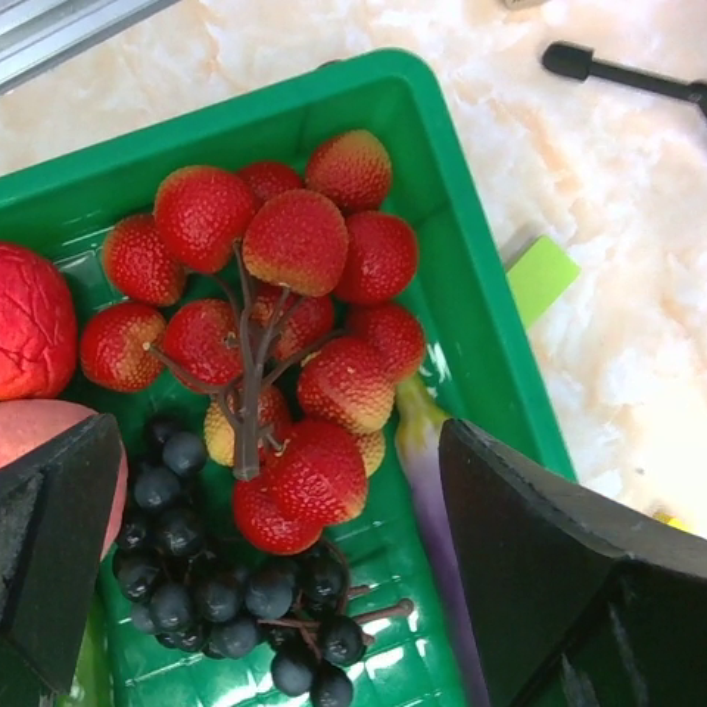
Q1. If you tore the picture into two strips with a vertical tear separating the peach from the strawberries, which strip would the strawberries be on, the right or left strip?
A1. right

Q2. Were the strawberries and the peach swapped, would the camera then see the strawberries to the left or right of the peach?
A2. left

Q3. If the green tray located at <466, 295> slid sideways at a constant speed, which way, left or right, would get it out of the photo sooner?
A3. right

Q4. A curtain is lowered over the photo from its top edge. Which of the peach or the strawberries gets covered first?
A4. the strawberries

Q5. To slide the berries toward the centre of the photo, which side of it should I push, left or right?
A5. left

